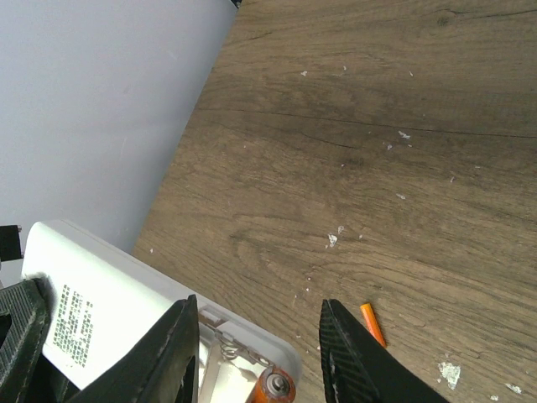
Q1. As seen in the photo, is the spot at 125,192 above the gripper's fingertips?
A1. yes

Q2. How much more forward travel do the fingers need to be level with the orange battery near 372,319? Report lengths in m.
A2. 0.167 meters

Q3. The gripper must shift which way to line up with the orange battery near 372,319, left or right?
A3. right

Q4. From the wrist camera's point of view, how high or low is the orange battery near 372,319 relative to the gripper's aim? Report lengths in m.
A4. down by 0.166 meters

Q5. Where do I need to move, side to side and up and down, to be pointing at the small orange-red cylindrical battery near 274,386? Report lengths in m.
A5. right by 0.001 meters / down by 0.012 meters

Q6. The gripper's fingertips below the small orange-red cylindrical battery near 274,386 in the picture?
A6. no

